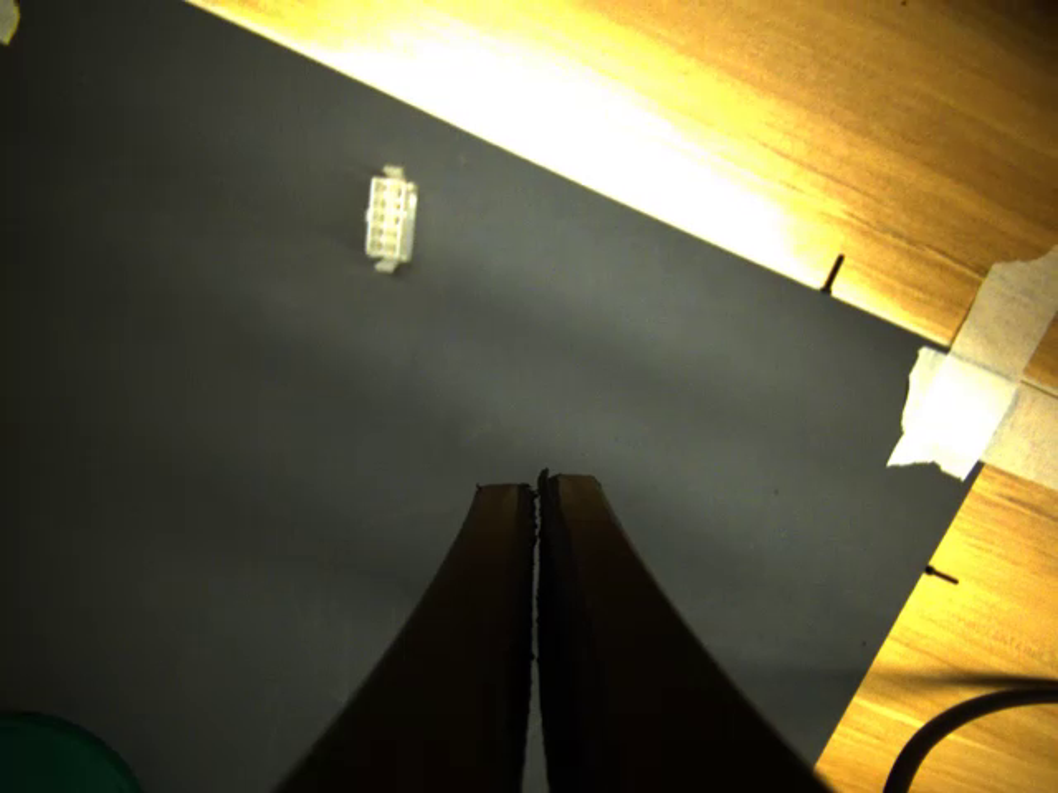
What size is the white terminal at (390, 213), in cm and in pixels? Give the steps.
Real size ≈ 2.9 cm
Edge pixels: (385, 273), (395, 166)
Size in the image = √((395 − 385)² + (273 − 166)²) = 107 px
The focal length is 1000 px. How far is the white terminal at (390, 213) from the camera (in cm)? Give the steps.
Distance from the camera = focal length × real size / size in the image = 1000 × 2.9 / 107 = 27.1 cm
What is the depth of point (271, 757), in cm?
29.7
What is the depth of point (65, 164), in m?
0.266
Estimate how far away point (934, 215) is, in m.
0.280
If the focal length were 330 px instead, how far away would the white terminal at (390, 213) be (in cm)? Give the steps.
Distance from the camera = focal length × real size / size in the image = 330 × 2.9 / 107 = 8.9 cm
